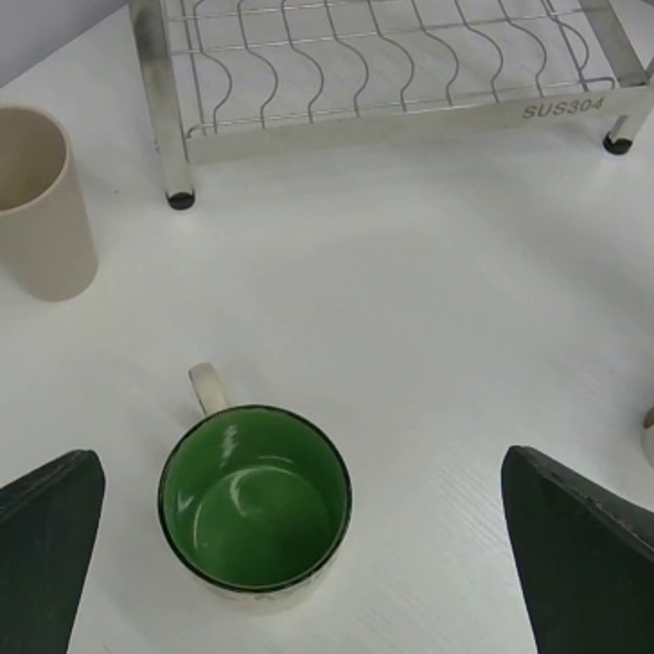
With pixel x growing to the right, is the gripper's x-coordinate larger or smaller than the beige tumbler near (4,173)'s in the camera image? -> larger
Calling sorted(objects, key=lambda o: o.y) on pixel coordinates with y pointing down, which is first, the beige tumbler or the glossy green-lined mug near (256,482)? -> the beige tumbler
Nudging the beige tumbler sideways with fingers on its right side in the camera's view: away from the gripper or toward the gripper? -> away from the gripper
